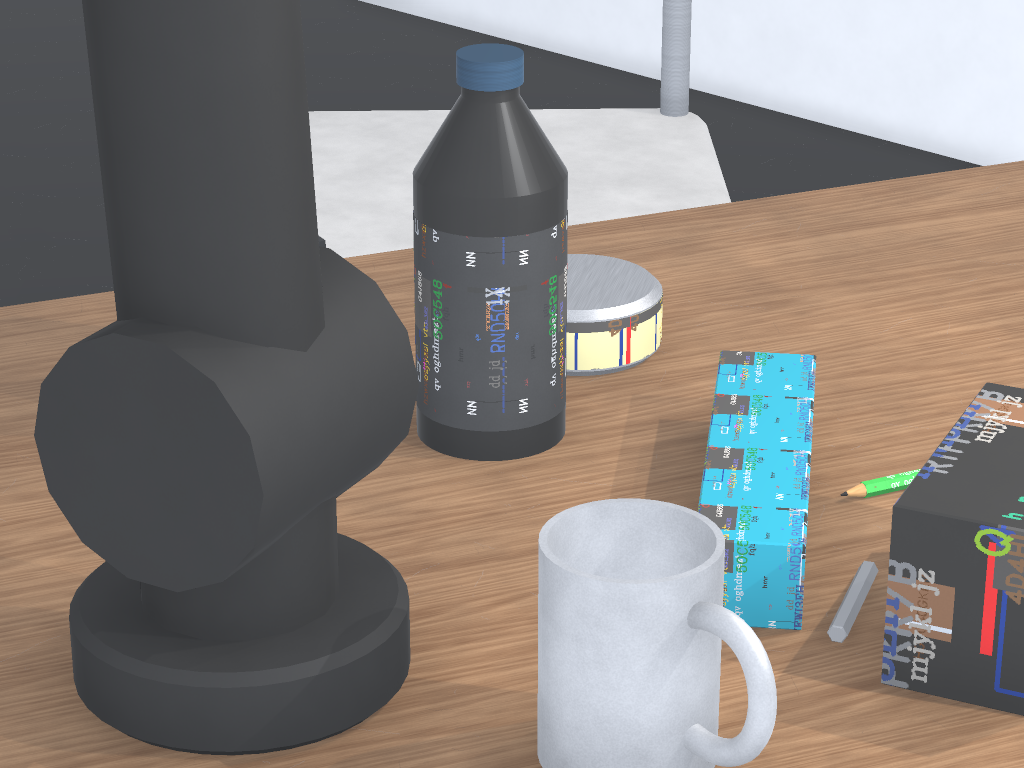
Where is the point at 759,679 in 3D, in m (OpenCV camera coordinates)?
(0.085, 0.101, 0.882)

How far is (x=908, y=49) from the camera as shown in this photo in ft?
12.596

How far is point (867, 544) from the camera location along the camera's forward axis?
1.106 metres

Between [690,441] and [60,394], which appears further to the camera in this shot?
[690,441]

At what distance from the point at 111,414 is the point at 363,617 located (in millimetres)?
129

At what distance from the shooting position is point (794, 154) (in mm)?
3856

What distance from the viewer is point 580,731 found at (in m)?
0.917

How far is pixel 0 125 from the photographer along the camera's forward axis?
398.3cm

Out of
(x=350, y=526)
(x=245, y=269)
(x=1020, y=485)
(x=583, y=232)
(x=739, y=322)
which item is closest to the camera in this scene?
(x=245, y=269)

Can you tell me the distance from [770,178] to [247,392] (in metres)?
2.912

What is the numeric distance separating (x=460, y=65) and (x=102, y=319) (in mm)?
298

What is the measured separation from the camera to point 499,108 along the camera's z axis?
1136 millimetres

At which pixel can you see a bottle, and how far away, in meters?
(490, 271), 1.144 meters

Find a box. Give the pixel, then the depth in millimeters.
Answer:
(761, 481), 1074 millimeters

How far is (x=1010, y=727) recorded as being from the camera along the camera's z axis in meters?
0.969

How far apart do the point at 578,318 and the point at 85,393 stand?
0.384 metres

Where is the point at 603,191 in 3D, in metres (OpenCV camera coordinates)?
(0.083, -0.174, 2.329)

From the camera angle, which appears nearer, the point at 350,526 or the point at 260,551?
the point at 260,551

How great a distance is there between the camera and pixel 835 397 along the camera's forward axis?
1.247 metres
